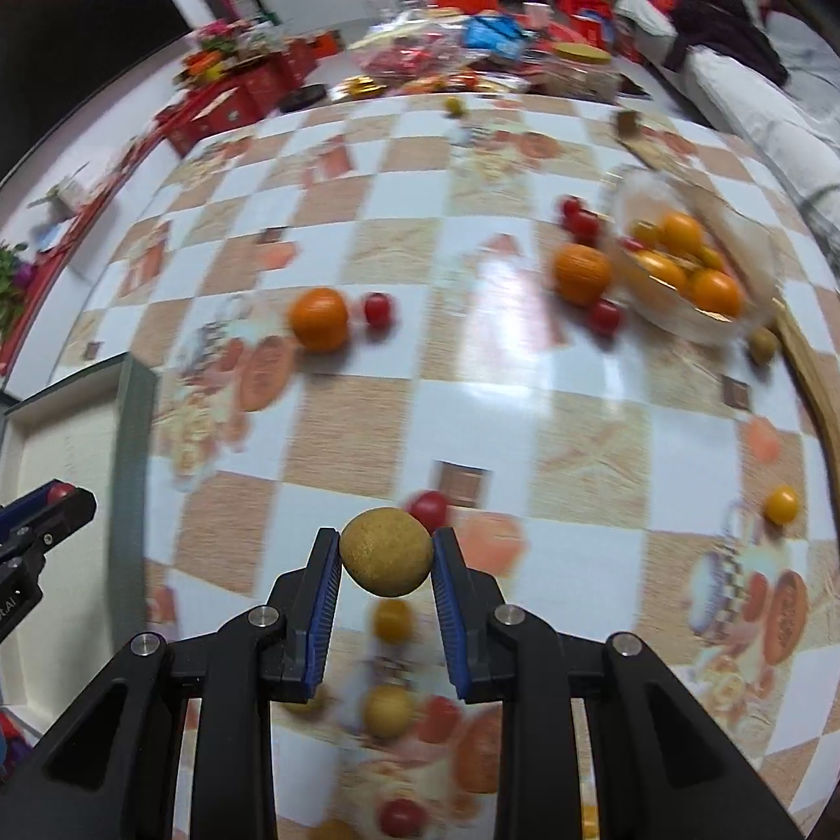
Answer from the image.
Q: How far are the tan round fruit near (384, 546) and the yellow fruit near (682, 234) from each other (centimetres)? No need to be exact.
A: 25
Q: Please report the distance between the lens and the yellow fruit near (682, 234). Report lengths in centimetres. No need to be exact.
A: 17
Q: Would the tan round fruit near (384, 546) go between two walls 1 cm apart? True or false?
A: false
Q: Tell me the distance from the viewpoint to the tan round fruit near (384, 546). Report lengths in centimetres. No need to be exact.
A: 10
